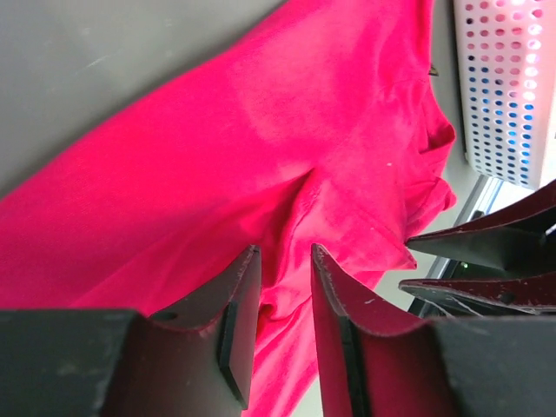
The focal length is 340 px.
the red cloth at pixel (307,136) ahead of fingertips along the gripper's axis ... 62 mm
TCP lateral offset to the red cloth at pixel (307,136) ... right 12 mm
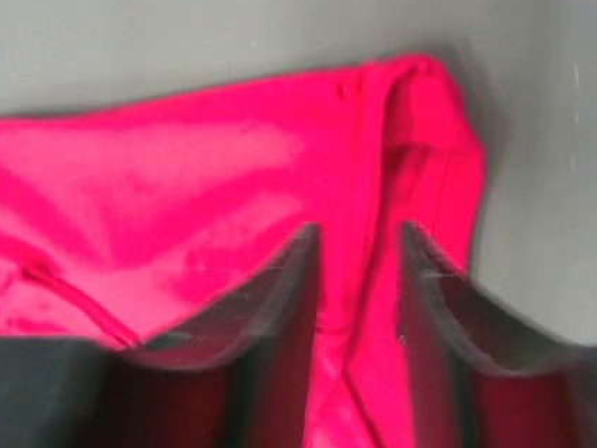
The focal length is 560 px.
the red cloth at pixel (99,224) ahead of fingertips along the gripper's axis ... 62 mm
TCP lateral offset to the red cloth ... left 123 mm
